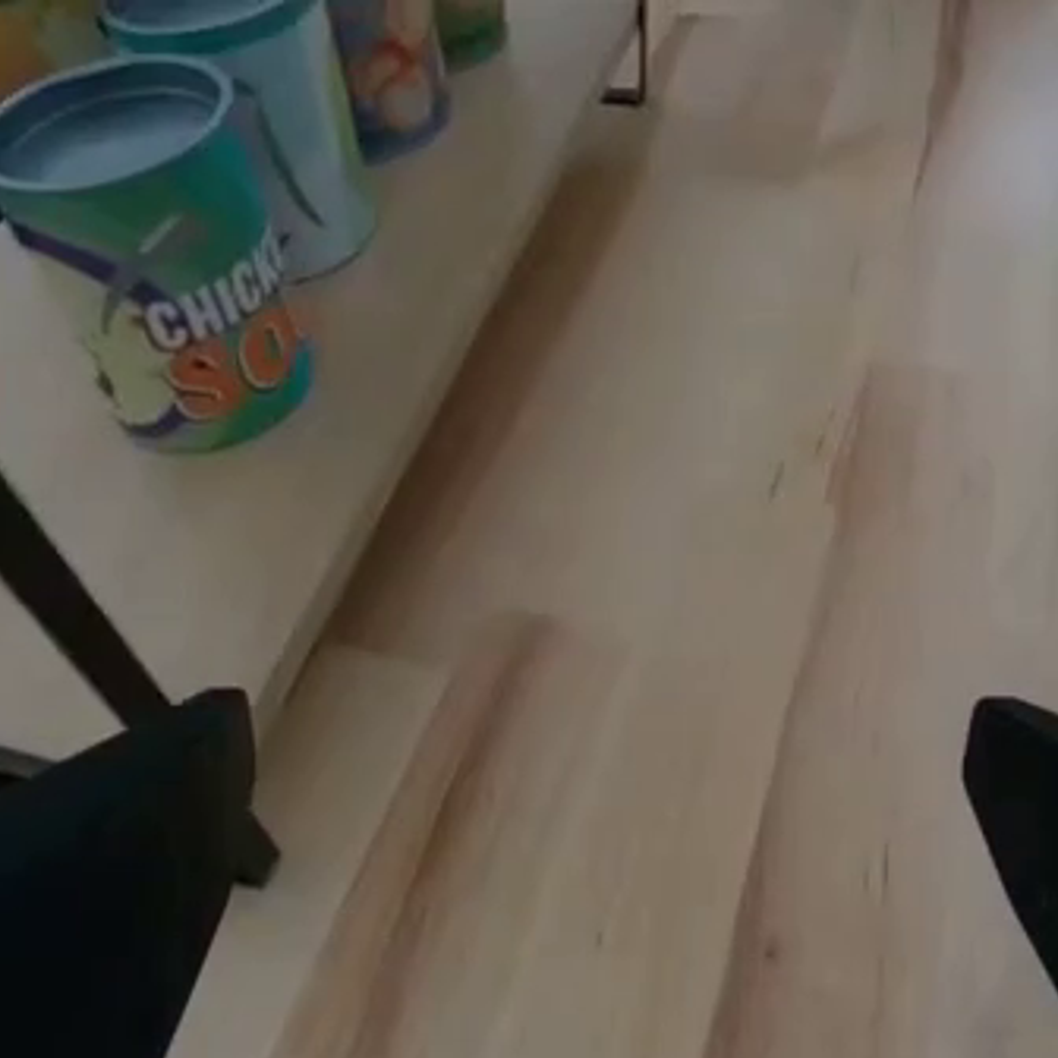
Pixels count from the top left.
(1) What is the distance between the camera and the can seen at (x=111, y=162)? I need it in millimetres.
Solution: About 250 mm.
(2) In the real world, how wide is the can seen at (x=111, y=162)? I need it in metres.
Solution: About 0.057 m.
